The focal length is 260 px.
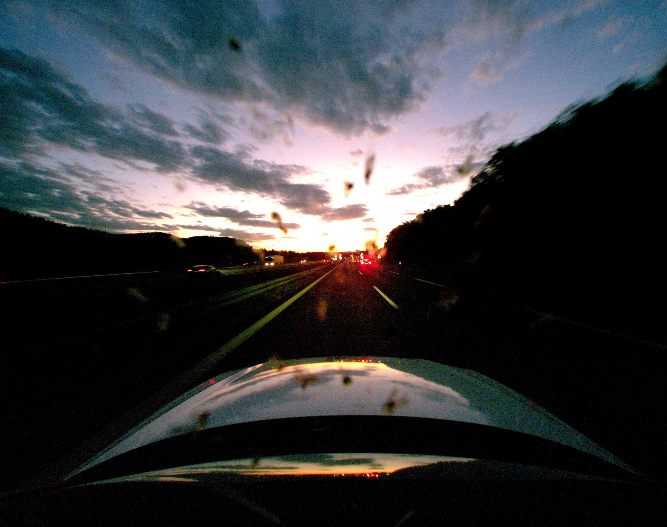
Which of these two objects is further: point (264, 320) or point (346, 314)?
point (346, 314)

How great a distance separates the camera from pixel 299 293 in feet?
39.4

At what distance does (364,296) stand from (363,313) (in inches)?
130

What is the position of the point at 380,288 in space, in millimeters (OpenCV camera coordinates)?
(2459, 1279, 13356)

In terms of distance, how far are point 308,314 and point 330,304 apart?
169cm

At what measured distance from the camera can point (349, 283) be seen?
1653 cm

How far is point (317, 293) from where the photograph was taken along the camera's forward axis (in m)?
11.7

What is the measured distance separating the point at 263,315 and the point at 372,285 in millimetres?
8603

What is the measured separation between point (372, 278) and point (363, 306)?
1131 centimetres

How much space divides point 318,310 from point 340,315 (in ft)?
3.13

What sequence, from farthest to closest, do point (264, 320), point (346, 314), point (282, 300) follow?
point (282, 300), point (346, 314), point (264, 320)

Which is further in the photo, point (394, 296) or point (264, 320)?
point (394, 296)

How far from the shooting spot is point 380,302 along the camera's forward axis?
29.4ft

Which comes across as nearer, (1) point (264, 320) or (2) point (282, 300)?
(1) point (264, 320)

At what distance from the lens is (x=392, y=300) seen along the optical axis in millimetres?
9364

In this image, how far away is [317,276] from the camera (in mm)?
23916

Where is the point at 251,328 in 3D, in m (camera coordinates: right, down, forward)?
(-1.82, 1.44, 5.90)

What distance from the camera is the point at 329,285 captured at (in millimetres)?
15242

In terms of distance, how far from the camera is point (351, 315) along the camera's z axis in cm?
703

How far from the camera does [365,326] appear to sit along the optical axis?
5908 mm

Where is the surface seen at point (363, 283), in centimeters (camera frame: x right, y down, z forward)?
(194, 127, 1636)

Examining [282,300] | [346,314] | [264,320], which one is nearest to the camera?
[264,320]

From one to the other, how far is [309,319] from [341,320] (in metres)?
0.86
